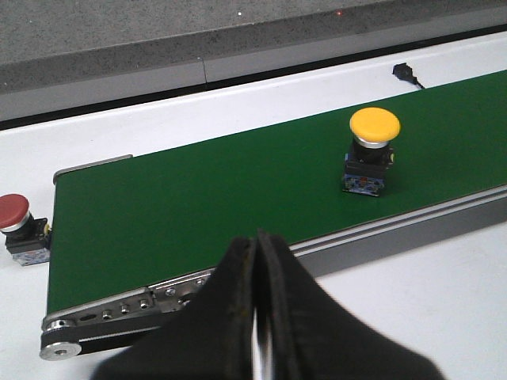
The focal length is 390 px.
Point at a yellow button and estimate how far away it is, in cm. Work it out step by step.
Location: (374, 124)
Opposite edges: (350, 124), (399, 124)
Size in pixels = 399 - 350 = 49 px
Real size ≈ 3.7 cm
Distance = focal length × real size / size in pixels = 390 × 3.7 / 49 = 29.4 cm
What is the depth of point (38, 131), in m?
0.54
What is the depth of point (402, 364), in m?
0.05
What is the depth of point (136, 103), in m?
0.58
